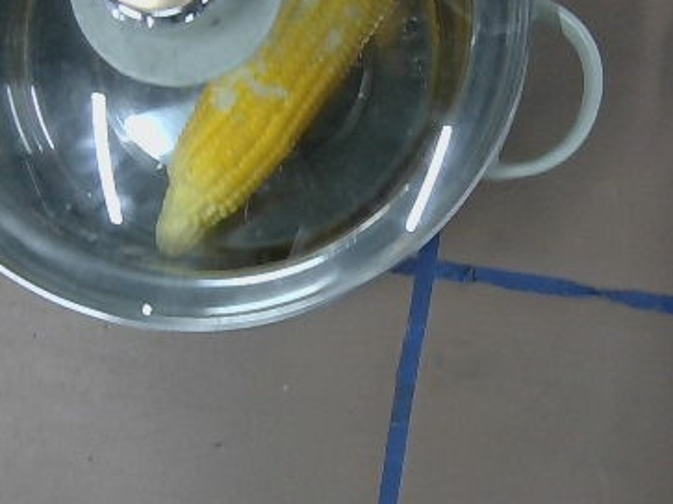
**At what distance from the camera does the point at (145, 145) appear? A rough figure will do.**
~406 mm

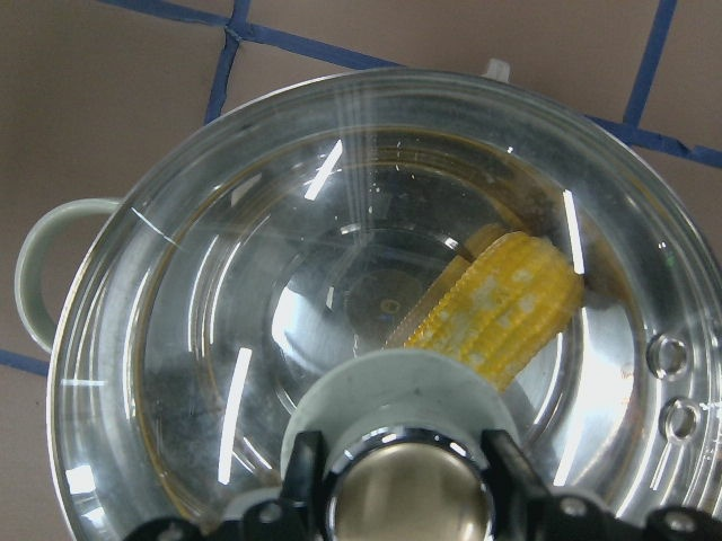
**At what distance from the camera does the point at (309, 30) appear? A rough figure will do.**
~311 mm

